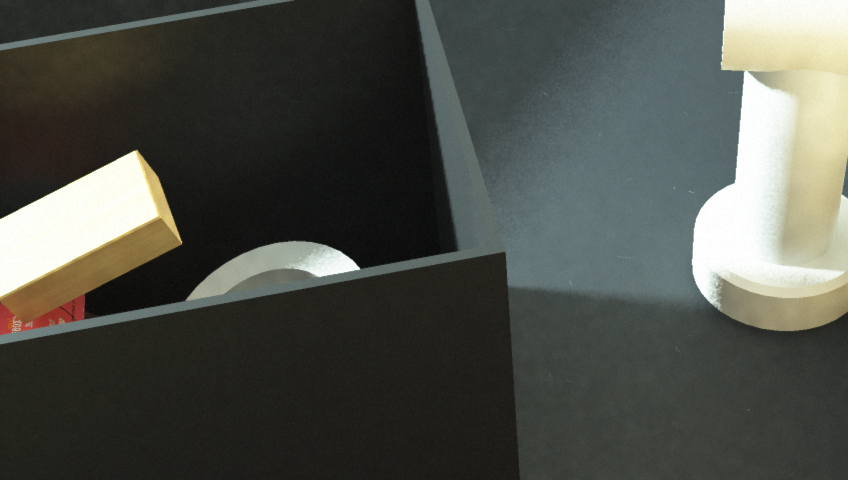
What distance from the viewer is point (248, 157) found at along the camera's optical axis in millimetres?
804

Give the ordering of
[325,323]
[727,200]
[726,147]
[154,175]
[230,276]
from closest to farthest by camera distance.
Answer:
[325,323] → [154,175] → [230,276] → [727,200] → [726,147]

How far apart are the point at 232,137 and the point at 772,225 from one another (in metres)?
0.294

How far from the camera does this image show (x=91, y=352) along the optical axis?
60.5cm

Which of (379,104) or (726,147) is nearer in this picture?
(379,104)

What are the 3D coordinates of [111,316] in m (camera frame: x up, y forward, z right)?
(-0.030, 0.599, -0.123)

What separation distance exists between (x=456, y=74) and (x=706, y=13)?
0.184m

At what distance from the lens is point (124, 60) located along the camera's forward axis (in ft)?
2.454

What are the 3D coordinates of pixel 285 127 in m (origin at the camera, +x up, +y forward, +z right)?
(0.059, 0.794, -0.072)

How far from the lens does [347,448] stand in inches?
26.56

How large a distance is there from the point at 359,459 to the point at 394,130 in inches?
7.96

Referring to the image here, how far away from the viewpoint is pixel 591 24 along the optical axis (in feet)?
3.507

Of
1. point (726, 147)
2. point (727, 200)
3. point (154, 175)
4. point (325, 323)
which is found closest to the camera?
point (325, 323)

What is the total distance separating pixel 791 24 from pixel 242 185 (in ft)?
0.977

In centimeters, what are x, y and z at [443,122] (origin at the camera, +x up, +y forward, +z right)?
(5.5, 71.5, 0.9)

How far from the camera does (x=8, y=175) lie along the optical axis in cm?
78.4

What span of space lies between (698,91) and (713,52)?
0.142 ft

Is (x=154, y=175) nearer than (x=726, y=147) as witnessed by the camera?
Yes

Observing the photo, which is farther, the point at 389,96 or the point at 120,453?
the point at 389,96

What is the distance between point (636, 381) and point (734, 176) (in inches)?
7.02

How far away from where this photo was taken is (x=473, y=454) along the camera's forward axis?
694mm

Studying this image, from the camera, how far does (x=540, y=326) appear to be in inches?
34.29

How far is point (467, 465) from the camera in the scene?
69.8cm
